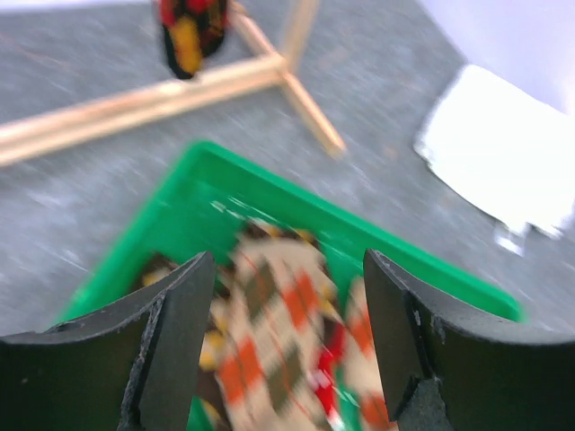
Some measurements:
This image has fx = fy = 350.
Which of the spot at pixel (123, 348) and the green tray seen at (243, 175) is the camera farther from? the green tray seen at (243, 175)
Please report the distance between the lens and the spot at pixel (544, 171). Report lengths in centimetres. 47.2 centimetres
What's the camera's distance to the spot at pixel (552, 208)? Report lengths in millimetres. 454 millimetres
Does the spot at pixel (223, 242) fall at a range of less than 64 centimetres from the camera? yes
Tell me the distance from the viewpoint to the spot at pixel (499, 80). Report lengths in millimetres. 543 millimetres
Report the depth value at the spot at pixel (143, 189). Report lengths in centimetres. 36.9 centimetres
